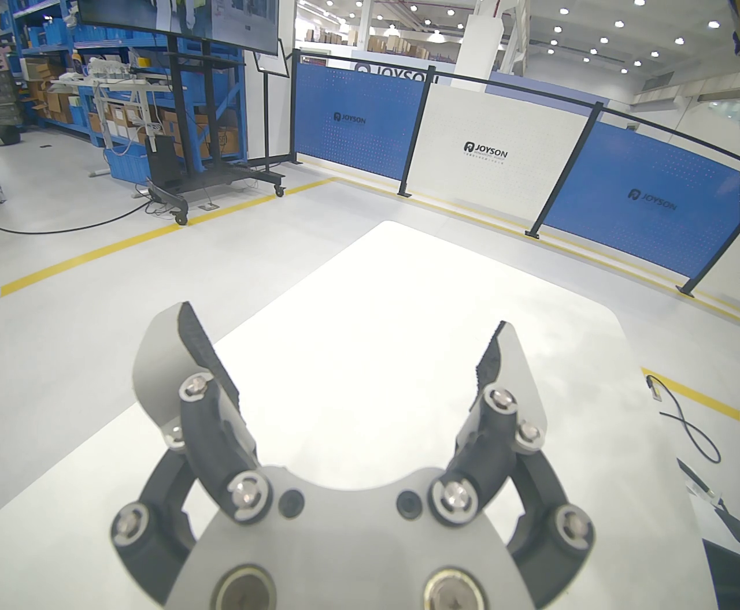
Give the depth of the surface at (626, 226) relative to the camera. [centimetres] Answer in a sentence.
The estimated depth of the surface at (626, 226) from the camera is 232.5 centimetres.

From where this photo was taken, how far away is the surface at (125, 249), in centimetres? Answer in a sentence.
The camera sees the surface at (125, 249) at a depth of 150.5 centimetres.

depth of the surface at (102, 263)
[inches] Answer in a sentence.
The camera sees the surface at (102, 263) at a depth of 54.5 inches.

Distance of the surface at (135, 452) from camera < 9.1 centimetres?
no

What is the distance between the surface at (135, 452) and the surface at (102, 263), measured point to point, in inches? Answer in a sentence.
The real-world distance between the surface at (135, 452) and the surface at (102, 263) is approximately 65.3 inches.

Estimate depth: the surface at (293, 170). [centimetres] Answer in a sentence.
The range from the camera to the surface at (293, 170) is 331.9 centimetres.

